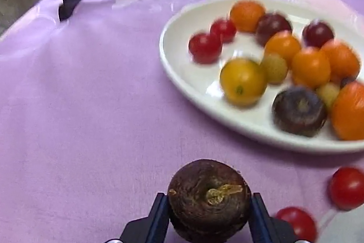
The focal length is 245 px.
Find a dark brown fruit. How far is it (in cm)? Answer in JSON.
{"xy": [209, 206], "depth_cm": 10.9}
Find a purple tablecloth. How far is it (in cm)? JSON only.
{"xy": [52, 125], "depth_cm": 18.2}
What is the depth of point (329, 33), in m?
0.232
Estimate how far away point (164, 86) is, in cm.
21.4
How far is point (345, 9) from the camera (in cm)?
35.7
